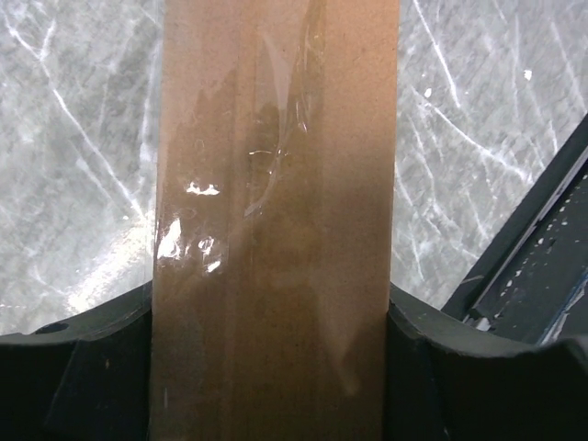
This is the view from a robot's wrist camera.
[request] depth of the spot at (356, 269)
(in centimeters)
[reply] 10.0 centimeters
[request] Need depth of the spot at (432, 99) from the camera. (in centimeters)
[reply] 30.8 centimeters
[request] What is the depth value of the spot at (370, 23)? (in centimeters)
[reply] 9.9 centimeters
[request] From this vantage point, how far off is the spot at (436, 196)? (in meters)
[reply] 0.310 meters
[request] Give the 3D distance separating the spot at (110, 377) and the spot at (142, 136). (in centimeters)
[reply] 22.1 centimeters
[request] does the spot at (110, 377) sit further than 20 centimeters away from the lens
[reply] No
